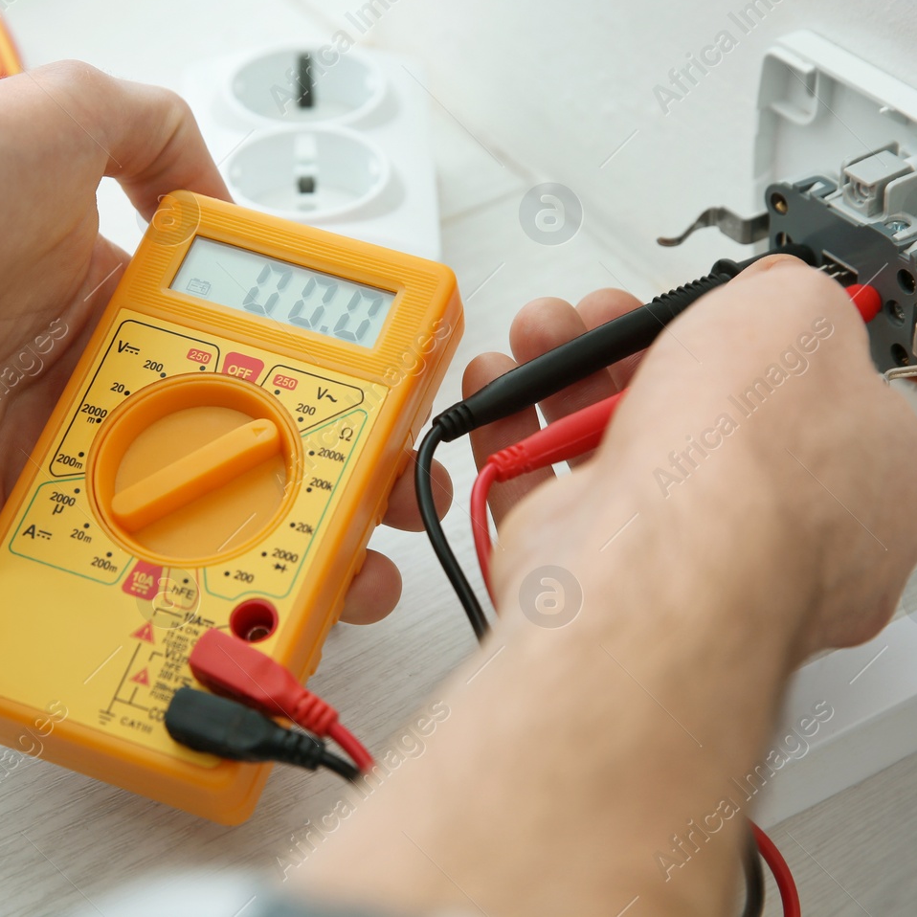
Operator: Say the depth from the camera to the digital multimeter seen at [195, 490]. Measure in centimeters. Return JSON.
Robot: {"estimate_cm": 34.7}
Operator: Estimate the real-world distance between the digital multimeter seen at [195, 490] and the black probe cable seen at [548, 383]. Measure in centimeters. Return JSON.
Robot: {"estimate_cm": 7.8}
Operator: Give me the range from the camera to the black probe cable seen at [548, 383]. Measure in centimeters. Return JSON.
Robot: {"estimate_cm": 35.4}
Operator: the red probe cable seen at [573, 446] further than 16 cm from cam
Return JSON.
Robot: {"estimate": true}
